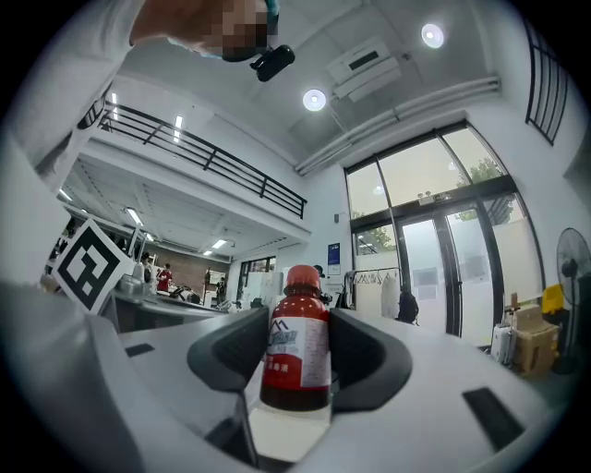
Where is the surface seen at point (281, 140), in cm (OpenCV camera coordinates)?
(-54.9, -308.8, 377.9)

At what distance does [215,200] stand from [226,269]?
5.145 metres

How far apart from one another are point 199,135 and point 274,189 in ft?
6.877

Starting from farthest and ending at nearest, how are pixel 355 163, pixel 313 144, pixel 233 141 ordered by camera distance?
1. pixel 313 144
2. pixel 355 163
3. pixel 233 141

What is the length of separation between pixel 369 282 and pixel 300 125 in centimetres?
459.7

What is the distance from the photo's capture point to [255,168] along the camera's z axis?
2.890 meters

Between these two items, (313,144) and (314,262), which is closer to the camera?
(314,262)

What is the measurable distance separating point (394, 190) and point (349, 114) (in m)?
2.496

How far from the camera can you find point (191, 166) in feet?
5.725

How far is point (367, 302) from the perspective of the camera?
228.0 centimetres

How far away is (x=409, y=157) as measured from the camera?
7.816 ft

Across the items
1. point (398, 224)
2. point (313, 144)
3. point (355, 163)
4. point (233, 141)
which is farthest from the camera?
point (313, 144)

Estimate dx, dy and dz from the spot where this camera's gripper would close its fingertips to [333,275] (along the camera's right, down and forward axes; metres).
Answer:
(0.712, 0.670, 2.602)

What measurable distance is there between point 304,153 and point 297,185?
4.505 feet

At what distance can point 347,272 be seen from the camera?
2.470 m

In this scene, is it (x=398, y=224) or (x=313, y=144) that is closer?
(x=398, y=224)

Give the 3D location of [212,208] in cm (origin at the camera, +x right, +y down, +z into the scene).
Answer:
(-152.1, -55.9, 220.1)

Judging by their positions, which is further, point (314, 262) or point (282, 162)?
point (282, 162)

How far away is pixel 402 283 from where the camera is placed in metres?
1.975

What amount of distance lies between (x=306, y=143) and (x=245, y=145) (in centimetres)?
214.2

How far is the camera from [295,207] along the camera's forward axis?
11.969 ft

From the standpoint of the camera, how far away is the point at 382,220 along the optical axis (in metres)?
2.536

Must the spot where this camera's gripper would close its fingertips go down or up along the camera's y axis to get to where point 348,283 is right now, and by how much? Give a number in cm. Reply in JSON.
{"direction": "down", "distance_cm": 74.7}

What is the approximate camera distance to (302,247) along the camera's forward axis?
11.732 ft

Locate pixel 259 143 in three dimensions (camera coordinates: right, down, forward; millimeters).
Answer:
(-1074, -2662, 3320)

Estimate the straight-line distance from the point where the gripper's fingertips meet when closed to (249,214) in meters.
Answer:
2.598

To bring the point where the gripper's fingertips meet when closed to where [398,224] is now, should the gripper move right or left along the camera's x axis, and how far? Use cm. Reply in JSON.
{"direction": "right", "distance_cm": 191.3}
